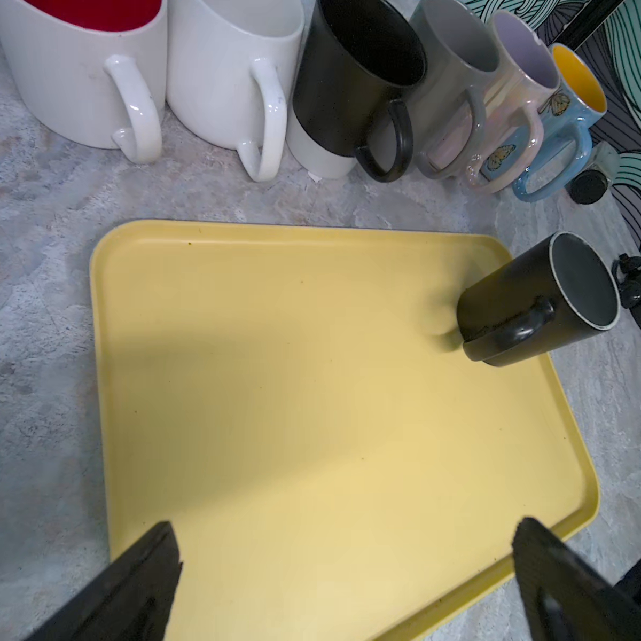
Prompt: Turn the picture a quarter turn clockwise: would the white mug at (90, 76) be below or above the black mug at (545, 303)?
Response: Above

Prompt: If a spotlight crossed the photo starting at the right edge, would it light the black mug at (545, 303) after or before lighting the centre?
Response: Before

